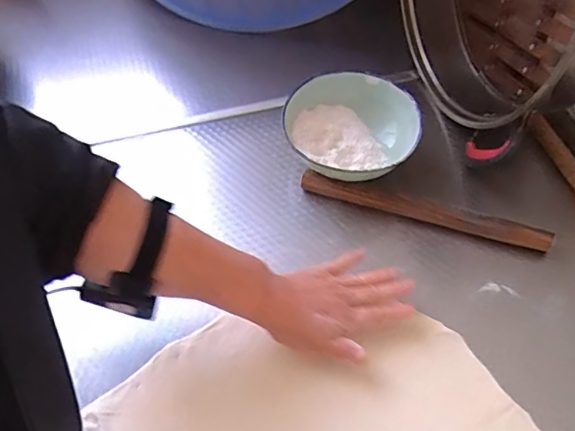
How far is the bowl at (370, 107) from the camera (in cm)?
60.2
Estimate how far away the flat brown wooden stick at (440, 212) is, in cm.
57.9
